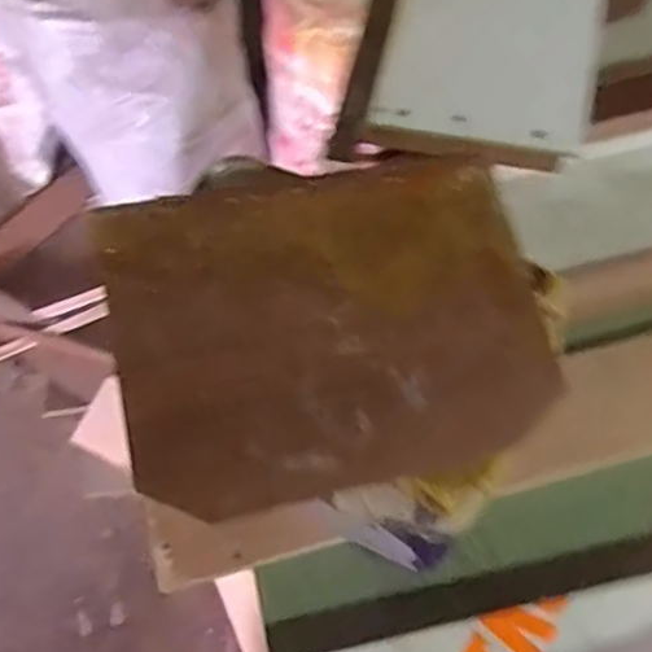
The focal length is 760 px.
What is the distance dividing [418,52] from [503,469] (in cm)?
27.7

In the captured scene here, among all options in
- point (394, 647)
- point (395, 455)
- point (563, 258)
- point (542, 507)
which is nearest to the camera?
point (395, 455)

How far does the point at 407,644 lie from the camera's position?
0.45 meters

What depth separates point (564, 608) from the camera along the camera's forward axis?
0.45m

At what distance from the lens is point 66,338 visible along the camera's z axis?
152.8 centimetres

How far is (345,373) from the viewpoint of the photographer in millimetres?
277

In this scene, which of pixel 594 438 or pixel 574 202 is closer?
pixel 594 438

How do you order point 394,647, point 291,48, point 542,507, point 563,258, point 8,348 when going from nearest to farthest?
point 394,647 → point 542,507 → point 563,258 → point 291,48 → point 8,348

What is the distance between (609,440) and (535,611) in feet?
0.45

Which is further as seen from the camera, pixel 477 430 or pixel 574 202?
pixel 574 202

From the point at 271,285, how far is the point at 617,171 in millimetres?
425

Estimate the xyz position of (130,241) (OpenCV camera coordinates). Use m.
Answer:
(-0.072, -0.031, 0.289)

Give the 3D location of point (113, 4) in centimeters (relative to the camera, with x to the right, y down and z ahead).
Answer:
(-29.4, -44.8, 107.5)

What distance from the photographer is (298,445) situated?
26.6 cm

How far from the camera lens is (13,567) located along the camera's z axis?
1400 mm

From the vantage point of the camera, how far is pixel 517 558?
504 millimetres

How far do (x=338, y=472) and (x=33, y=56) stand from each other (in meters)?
1.13

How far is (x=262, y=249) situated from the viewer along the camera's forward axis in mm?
287

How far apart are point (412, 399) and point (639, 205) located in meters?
0.42

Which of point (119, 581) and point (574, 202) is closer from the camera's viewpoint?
point (574, 202)

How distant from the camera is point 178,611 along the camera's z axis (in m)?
1.30

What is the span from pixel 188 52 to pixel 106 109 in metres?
0.16

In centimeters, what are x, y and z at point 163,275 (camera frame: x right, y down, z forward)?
(-5.9, -1.9, 28.3)
